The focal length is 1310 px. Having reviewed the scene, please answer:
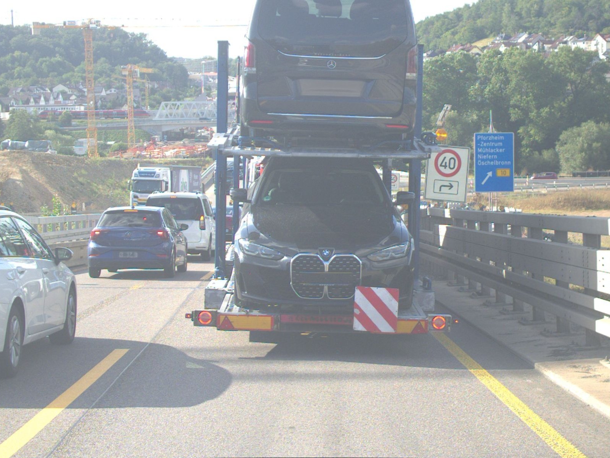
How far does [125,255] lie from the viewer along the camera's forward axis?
25366 mm

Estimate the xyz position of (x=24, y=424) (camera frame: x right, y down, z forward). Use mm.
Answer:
(-1932, 1337, 9005)

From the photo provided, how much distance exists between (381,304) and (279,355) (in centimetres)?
129

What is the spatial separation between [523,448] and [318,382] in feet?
10.6

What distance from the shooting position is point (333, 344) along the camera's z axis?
543 inches

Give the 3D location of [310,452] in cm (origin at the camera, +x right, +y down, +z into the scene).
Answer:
(3, 138, 817)

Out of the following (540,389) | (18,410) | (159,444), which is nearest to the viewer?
(159,444)

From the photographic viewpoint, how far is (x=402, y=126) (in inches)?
514

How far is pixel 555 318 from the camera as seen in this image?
50.8 feet

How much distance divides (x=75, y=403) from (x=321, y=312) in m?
4.58

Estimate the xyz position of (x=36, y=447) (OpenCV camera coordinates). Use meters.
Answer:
(-1.68, 1.36, 8.18)

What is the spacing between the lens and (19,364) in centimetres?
1103

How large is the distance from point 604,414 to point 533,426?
0.90 meters

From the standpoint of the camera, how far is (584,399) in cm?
1025

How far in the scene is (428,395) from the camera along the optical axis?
1050 cm

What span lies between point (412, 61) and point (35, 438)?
19.8ft

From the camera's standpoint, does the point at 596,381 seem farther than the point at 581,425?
Yes

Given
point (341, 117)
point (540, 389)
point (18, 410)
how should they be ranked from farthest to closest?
point (341, 117)
point (540, 389)
point (18, 410)

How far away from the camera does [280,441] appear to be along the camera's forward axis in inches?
332

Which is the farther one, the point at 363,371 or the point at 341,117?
the point at 341,117

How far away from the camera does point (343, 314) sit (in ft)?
46.0

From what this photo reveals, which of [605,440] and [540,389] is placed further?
[540,389]

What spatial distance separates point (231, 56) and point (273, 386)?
235 inches
